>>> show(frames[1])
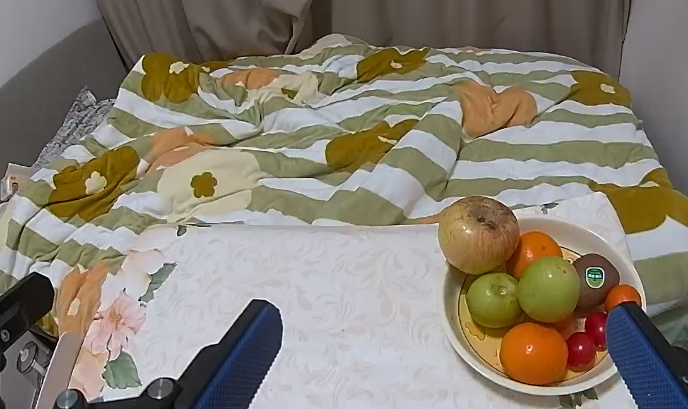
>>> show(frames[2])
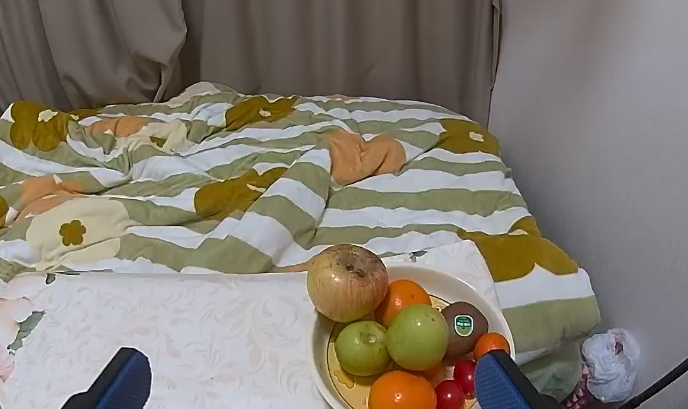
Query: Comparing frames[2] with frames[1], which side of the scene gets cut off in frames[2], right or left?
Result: Left.
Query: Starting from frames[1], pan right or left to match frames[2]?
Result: Right.
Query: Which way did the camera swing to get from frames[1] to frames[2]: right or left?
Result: Right.
